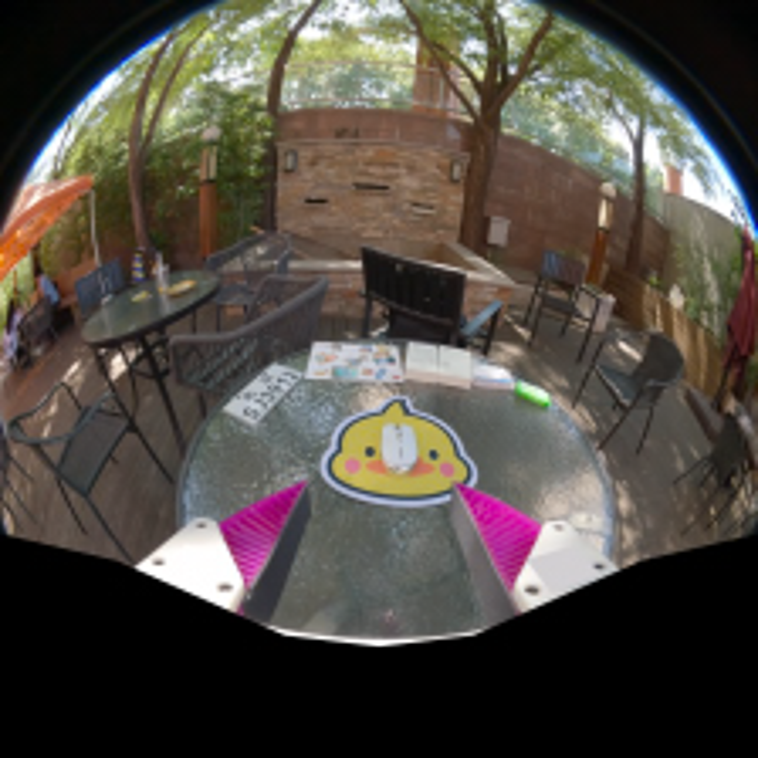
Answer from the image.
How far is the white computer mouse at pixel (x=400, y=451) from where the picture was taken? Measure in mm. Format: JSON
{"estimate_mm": 443}
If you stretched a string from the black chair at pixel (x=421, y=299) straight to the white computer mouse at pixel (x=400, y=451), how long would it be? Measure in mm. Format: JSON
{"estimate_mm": 822}
